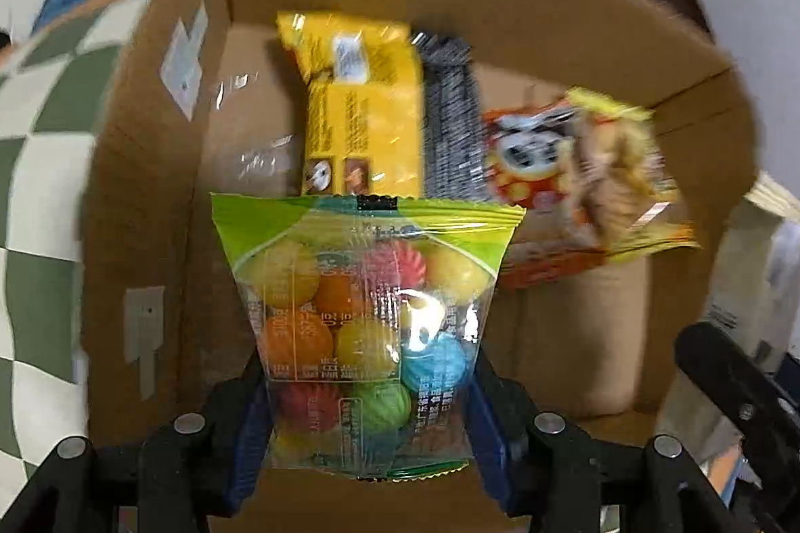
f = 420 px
- Say right or left: which way should the cardboard box seen at (587, 341) move to be centred horizontally in this photo?
- Left.
- Toward which side of the frame must the cardboard box seen at (587, 341) be moved to get to the yolk-coloured snack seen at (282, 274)? Say left or right.
- Left.
- Depth from the camera, the yolk-coloured snack as reference: is the cardboard box seen at (587, 341) farther or closer?
- Farther.
